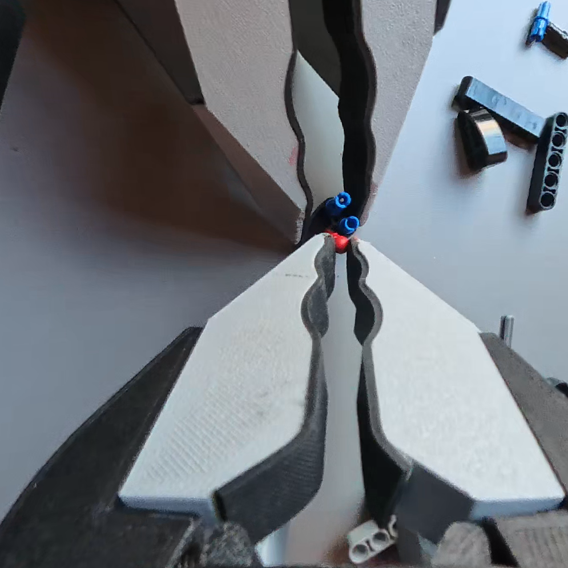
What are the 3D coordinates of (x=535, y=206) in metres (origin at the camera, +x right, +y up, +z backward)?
(0.101, 0.030, -0.170)

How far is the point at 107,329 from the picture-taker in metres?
0.164

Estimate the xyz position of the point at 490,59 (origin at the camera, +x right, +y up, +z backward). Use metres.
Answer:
(0.083, 0.088, -0.173)

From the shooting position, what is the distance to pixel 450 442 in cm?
6.9

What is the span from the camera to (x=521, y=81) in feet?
0.572

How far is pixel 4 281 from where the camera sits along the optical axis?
161 millimetres

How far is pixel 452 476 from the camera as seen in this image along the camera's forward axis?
0.064 metres

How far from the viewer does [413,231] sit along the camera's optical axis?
0.172 meters

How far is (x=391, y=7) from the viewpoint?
0.368ft

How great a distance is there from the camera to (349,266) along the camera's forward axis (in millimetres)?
128

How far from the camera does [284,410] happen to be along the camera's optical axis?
0.078 m
